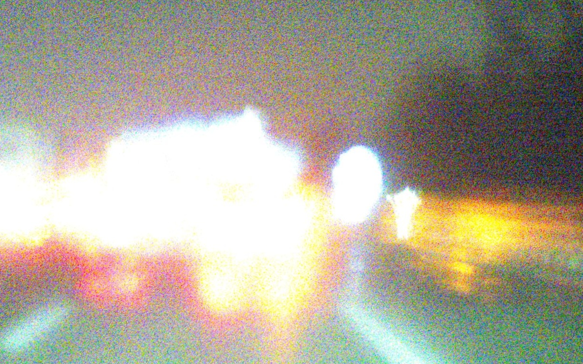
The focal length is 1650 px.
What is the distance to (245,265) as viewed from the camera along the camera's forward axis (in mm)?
33182

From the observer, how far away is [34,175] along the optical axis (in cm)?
5561

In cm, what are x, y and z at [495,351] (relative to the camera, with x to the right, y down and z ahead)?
(204, 168, 1646)

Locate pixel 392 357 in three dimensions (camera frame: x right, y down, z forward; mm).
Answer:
(973, 1673, 15785)

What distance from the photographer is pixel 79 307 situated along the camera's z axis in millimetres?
21427

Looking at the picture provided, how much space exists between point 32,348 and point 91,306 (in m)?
5.30

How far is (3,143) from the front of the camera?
55.4 m

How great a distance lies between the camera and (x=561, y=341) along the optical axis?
682 inches

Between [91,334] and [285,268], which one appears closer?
[91,334]

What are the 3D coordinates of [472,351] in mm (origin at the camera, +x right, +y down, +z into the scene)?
(1788, 1662, 16262)

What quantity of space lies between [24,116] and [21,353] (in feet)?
133

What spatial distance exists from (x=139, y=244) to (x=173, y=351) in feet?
118

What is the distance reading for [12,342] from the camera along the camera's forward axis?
16508 mm

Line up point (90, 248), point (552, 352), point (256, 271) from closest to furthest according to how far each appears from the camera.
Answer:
point (552, 352) < point (256, 271) < point (90, 248)

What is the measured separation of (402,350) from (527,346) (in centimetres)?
154

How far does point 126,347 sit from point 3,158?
39855 mm

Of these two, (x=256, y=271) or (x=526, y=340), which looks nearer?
(x=526, y=340)

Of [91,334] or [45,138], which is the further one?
[45,138]

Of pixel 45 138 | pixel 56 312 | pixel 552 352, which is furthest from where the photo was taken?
pixel 45 138

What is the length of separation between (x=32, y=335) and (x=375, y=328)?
4.18 meters

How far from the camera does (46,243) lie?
55696 millimetres

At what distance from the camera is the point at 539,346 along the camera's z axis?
17.2 meters

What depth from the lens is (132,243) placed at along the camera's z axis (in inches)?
2020
